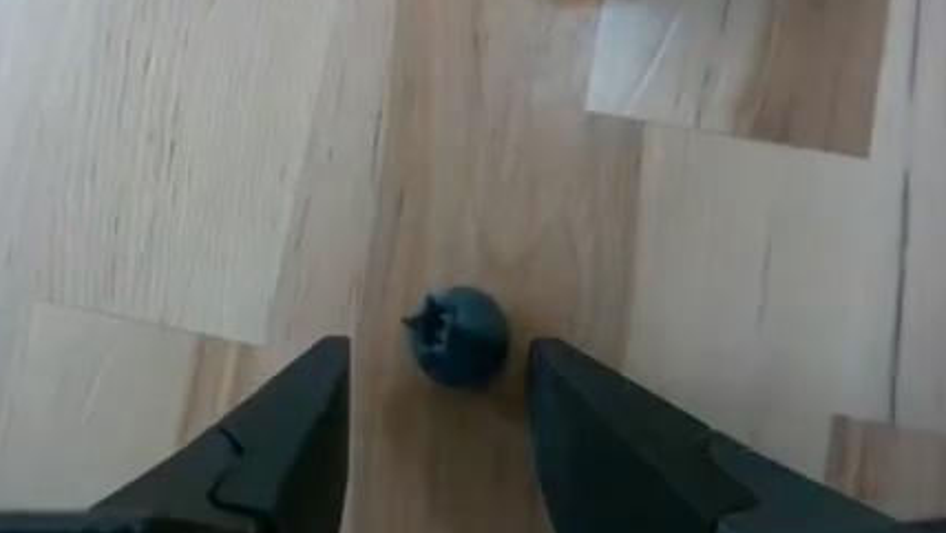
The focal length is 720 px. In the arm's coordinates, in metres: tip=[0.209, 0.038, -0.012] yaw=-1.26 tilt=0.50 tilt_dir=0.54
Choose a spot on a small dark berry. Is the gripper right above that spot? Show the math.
Small dark berry: pixel (454, 332)
Where the gripper would land: (454, 374)
Gap right in the image ≈ 0.000 m
Gap up in the image ≈ 0.006 m
Image right, in the arm's axes = (cos(yaw), sin(yaw)) = (cos(-1.26), sin(-1.26)) = (0.306, -0.952)
Image up, in the arm's axes = (-sin(yaw), cos(yaw)) = (0.952, 0.306)
Move = gap right × image right + gap up × image up = 0.000 × (0.306, -0.952) + 0.006 × (0.952, 0.306) = (0.006, 0.002) m
Target = tip + move = (0.209, 0.038) + (0.006, 0.002) = (0.215, 0.040) m
Distance to move = √(0.006² + 0.002²) = 0.006 m
Lined up (within 0.02 m)? 0.006 < 0.02, so yes
